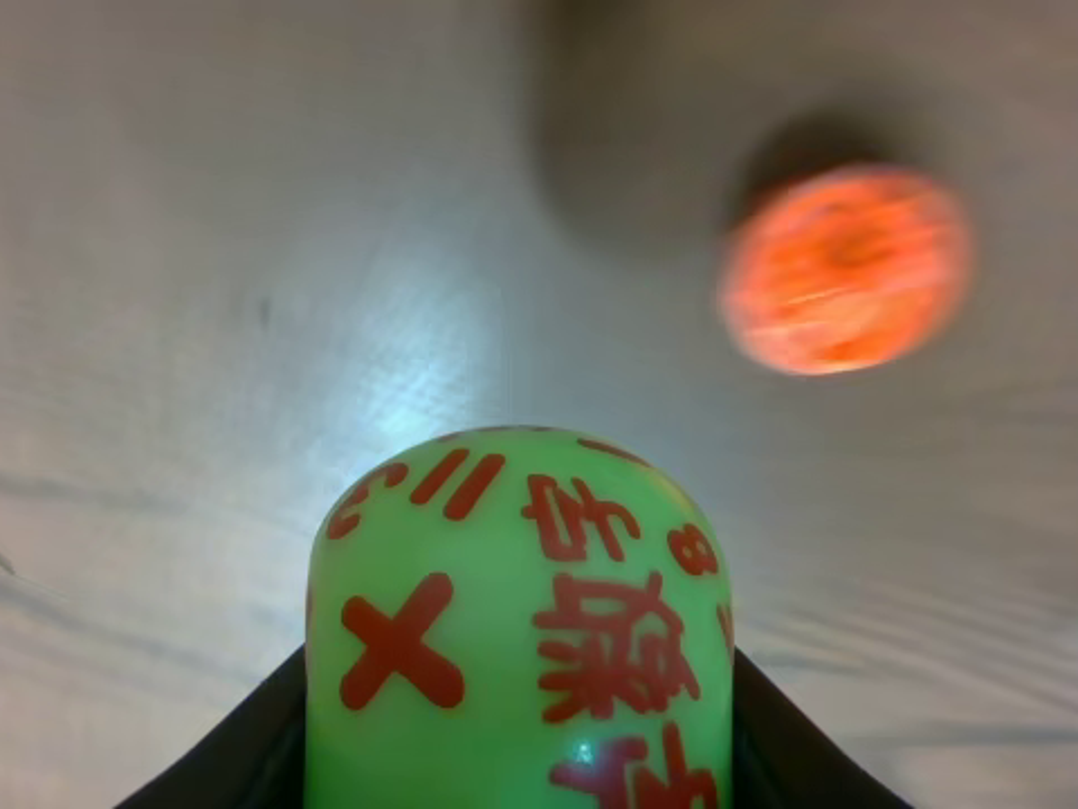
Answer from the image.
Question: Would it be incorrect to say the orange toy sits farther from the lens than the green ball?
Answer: No.

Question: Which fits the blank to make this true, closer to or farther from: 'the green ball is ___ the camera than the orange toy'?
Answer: Closer to.

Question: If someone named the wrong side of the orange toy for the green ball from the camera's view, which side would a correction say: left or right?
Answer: Left.

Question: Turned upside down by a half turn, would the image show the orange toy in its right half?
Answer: No.

